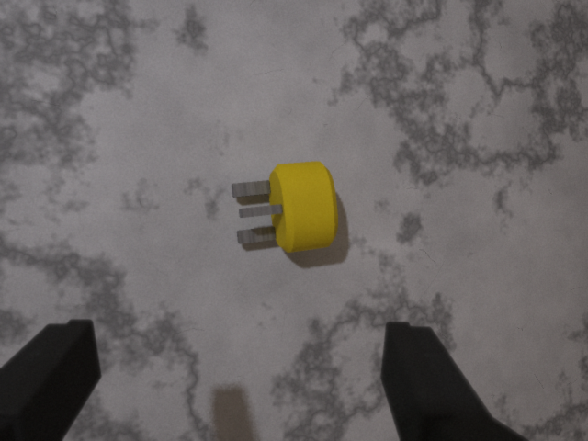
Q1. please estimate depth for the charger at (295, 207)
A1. That's 17.9 cm.

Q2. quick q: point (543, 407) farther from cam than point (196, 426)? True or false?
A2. true

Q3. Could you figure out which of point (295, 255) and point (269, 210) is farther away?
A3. Point (295, 255) lies farther out.

